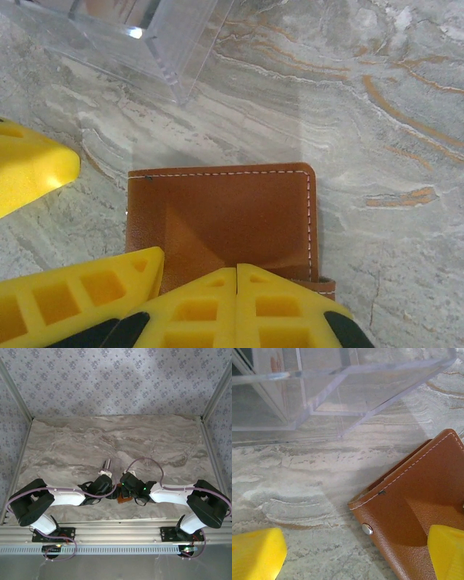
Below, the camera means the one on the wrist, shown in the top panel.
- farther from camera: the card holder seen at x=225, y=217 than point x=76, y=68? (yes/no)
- No.
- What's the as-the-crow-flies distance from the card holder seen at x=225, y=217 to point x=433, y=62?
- Close to 9.9 cm.
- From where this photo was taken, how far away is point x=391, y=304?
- It's roughly 10.2 cm from the lens.
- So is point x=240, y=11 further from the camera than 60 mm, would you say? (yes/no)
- Yes.
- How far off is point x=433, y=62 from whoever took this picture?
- It's 10.8 cm away.
